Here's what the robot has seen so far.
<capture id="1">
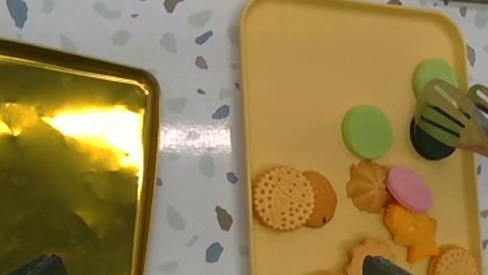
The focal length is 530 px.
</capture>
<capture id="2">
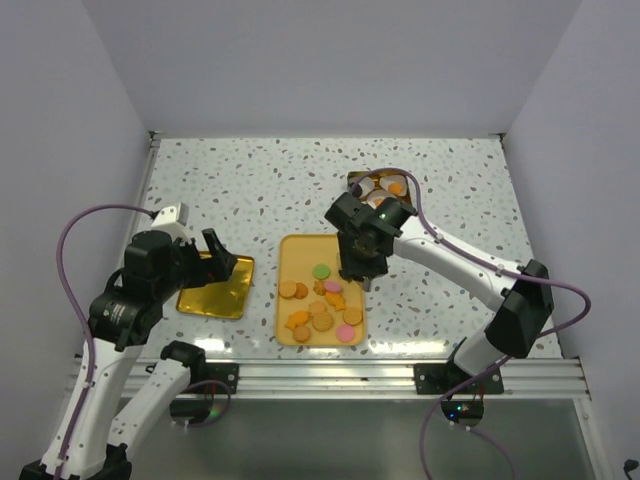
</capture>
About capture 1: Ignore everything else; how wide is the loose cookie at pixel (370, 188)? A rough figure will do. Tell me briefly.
About 3 cm across.
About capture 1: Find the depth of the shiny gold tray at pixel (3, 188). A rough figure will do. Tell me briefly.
Its depth is about 33 cm.
